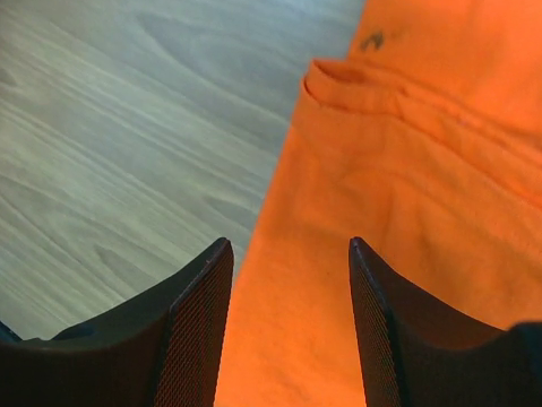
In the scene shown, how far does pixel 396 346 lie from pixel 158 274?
203mm

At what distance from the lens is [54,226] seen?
0.29 meters

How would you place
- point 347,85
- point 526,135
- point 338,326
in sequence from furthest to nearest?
point 338,326 → point 347,85 → point 526,135

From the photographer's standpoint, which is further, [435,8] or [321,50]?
[321,50]

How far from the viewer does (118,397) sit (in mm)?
63

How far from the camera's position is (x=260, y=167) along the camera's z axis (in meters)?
0.21

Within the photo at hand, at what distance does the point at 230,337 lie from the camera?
0.23m

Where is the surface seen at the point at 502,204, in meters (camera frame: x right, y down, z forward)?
(0.086, 0.000, 0.158)

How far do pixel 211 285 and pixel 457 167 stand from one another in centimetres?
10.3

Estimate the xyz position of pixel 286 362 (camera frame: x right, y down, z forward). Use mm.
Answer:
(8, 79, 224)

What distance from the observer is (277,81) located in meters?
0.19

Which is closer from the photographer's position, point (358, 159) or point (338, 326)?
point (358, 159)

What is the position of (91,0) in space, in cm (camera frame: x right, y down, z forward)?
(-9.4, -10.6, 23.4)

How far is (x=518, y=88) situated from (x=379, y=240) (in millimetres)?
79

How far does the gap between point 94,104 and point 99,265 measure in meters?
0.10

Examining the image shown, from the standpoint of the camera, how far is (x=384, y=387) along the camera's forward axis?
83 mm

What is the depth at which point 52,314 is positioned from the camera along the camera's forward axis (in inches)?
12.29

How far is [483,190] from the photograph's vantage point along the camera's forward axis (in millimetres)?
160

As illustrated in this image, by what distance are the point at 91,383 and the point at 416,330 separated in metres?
0.05

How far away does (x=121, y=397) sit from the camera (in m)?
0.06

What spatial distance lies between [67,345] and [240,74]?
158 mm

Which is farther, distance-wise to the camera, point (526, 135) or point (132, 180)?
point (132, 180)

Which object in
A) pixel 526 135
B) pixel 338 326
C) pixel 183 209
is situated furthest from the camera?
pixel 183 209
